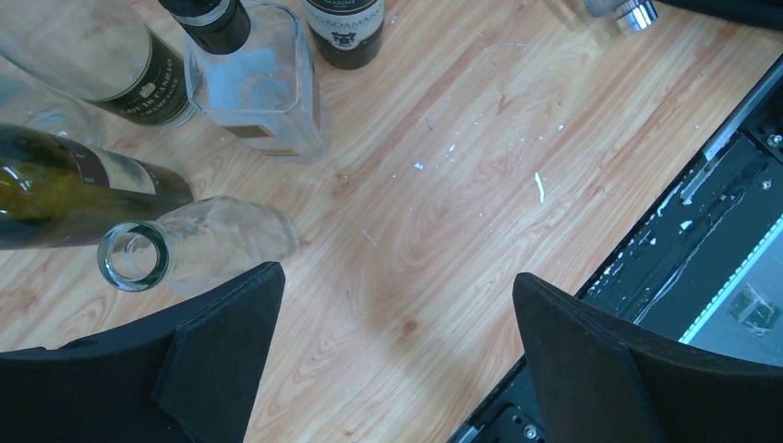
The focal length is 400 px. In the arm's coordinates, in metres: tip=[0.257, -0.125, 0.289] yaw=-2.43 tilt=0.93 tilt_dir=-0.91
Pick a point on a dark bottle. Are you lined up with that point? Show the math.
Dark bottle: pixel (77, 188)
Going straight down, the gripper lands at: (384, 256)
Gap right in the picture ~ -0.193 m
Gap up in the picture ~ 0.043 m
Picture right, in the arm's axes = (cos(yaw), sin(yaw)) = (cos(-2.43), sin(-2.43)) = (-0.757, -0.653)
Picture up, in the arm's axes = (-sin(yaw), cos(yaw)) = (0.653, -0.757)
Move = gap right * picture right + gap up * picture up = -0.193 * (-0.757, -0.653) + 0.043 * (0.653, -0.757) = (0.174, 0.093) m
Target = tip + move = (0.257, -0.125) + (0.174, 0.093) = (0.431, -0.032) m
Length of the move = sqrt(0.174**2 + 0.093**2) = 0.197 m
Lined up (within 0.02 m)? 0.197 >= 0.02, so no
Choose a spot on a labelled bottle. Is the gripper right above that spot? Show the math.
Labelled bottle: pixel (82, 43)
Going straight down, the gripper lands at: (384, 256)
Gap right in the picture ~ -0.204 m
Gap up in the picture ~ 0.142 m
Picture right, in the arm's axes = (cos(yaw), sin(yaw)) = (cos(-2.43), sin(-2.43)) = (-0.757, -0.653)
Picture up, in the arm's axes = (-sin(yaw), cos(yaw)) = (0.653, -0.757)
Move = gap right * picture right + gap up * picture up = -0.204 * (-0.757, -0.653) + 0.142 * (0.653, -0.757) = (0.247, 0.026) m
Target = tip + move = (0.257, -0.125) + (0.247, 0.026) = (0.504, -0.099) m
Length of the move = sqrt(0.247**2 + 0.026**2) = 0.248 m
Lined up (within 0.02 m)? 0.248 >= 0.02, so no
